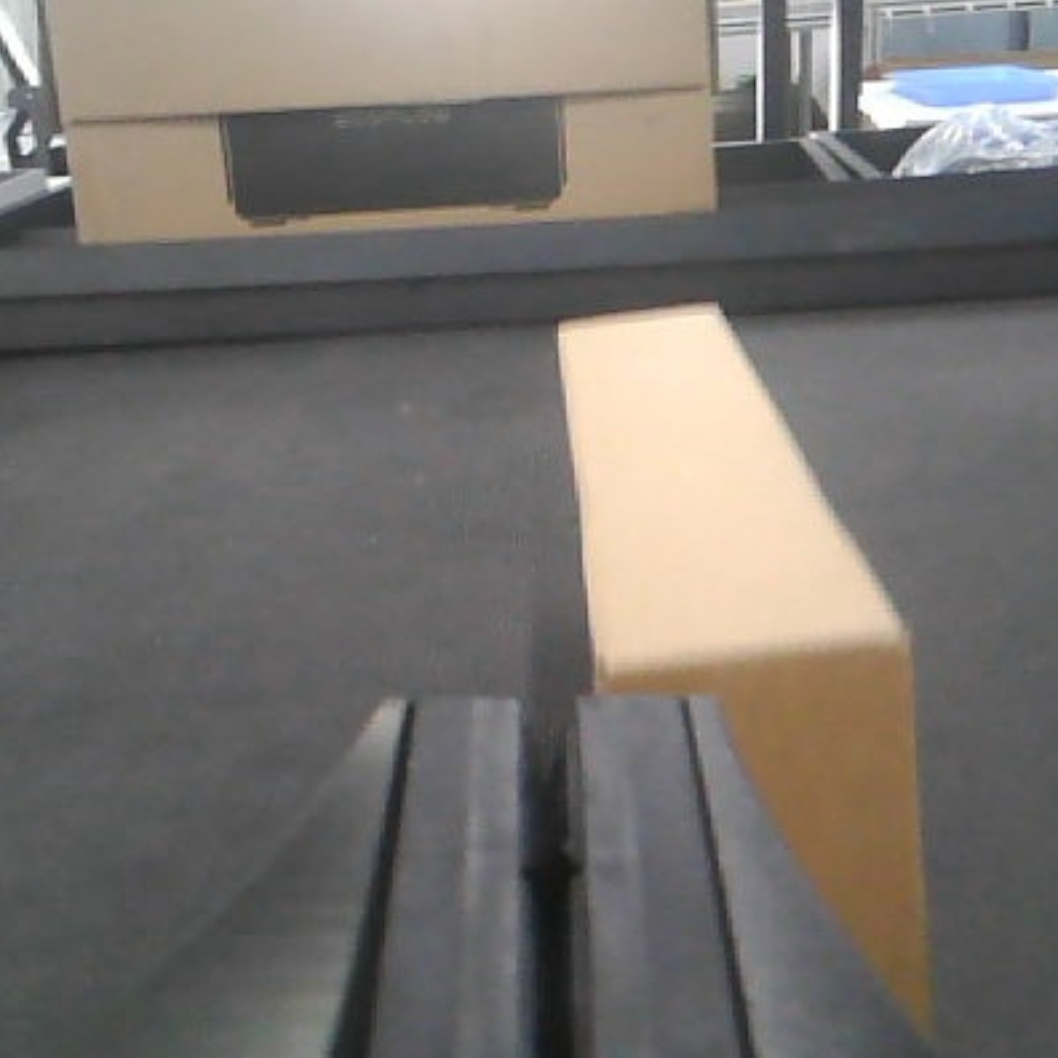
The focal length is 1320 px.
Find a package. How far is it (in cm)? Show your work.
Pixel: (281, 76)
Endpoints: (60, 90), (710, 51)
Size in pixels = sqrt((710 - 60)**2 + (90 - 51)**2) = 651 px
Real size ~ 47.2 cm
Distance from the camera = focal length * real size / size in pixels = 1320 * 47.2 / 651 = 95.7 cm
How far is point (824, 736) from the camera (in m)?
0.233
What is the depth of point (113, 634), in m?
0.575
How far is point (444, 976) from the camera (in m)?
0.087
